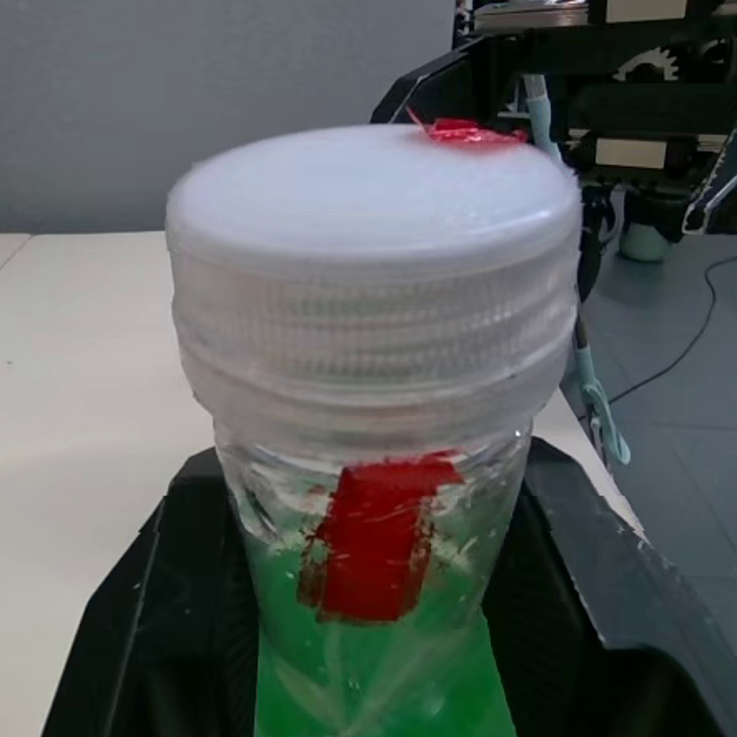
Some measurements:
Find the depth of the white cap at (376,323). 5.0 cm
What's the minimum gripper opening that fits around the white cap at (376,323)? 3.4 cm
